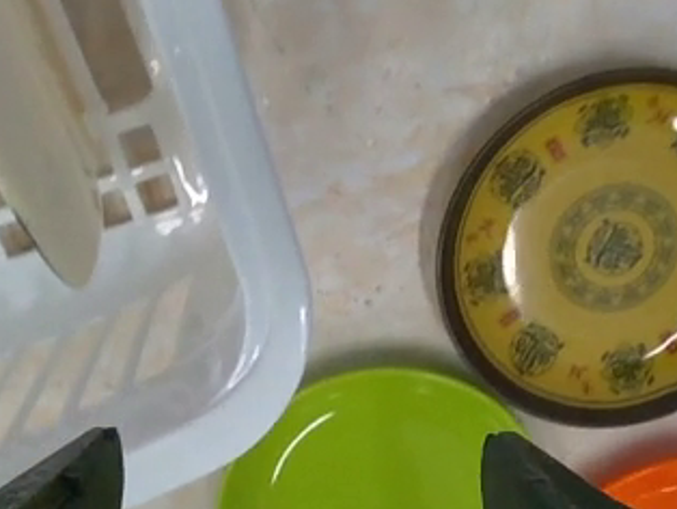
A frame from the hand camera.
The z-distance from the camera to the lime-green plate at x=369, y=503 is 0.387 m.
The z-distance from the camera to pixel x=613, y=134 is 0.344 m.
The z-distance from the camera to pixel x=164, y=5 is 0.189 m.
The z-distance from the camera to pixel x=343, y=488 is 0.384 m.
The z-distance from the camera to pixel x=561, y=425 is 0.368 m.
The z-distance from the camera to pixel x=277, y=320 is 0.210 m.
